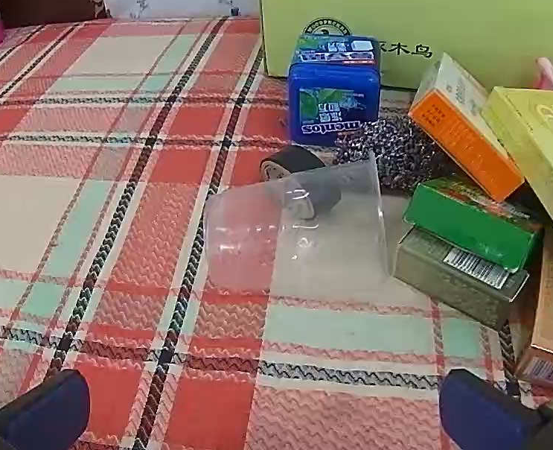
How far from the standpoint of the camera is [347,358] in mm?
234

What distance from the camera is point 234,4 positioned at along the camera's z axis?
1.704 feet

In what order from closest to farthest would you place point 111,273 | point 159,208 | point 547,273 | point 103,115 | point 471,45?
point 547,273 → point 111,273 → point 159,208 → point 471,45 → point 103,115

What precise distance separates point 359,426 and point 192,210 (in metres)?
0.155

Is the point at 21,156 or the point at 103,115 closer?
the point at 21,156

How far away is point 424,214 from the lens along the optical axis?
250mm

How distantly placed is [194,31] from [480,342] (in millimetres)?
374

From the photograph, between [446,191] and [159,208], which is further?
[159,208]

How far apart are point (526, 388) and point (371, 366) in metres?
0.071

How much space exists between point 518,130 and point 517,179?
0.026 metres

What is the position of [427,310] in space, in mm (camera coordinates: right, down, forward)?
(71, 40, 252)

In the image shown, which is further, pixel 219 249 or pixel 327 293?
pixel 219 249

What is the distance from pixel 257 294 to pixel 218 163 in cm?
10.6

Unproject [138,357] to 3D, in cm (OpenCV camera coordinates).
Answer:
(-6.2, 5.9, 23.6)

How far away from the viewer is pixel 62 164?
0.341 meters

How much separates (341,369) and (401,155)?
0.123 meters

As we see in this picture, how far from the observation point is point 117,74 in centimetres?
42.4

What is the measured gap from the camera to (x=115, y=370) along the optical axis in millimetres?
230

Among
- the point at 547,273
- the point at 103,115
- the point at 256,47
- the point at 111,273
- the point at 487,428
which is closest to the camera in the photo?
the point at 487,428

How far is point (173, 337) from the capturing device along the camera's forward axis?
0.245 m

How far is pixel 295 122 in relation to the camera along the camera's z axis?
1.107 feet

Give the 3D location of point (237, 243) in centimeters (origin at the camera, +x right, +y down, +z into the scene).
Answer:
(-2.1, 0.9, 28.8)

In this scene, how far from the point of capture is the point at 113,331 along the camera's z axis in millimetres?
247
